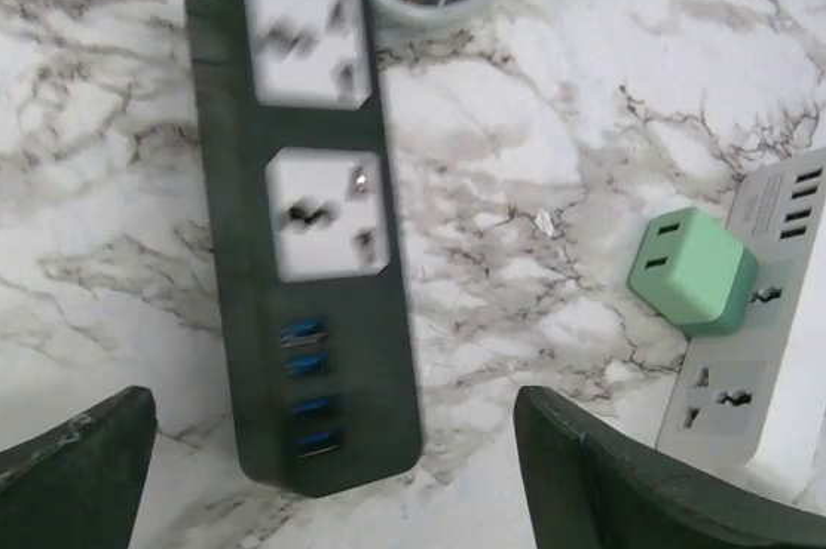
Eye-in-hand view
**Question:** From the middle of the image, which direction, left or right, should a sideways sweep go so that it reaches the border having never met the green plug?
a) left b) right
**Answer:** a) left

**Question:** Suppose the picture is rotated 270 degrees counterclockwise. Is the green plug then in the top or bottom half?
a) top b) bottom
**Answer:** b) bottom

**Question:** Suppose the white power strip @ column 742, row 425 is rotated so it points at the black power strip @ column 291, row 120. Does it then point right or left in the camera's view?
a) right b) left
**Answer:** b) left

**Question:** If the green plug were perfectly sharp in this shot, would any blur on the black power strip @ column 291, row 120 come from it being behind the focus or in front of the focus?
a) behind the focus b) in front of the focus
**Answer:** b) in front of the focus

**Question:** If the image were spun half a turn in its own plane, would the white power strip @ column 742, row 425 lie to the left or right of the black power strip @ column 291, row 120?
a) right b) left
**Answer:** b) left

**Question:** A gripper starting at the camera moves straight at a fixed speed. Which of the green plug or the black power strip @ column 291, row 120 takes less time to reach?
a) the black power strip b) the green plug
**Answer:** a) the black power strip

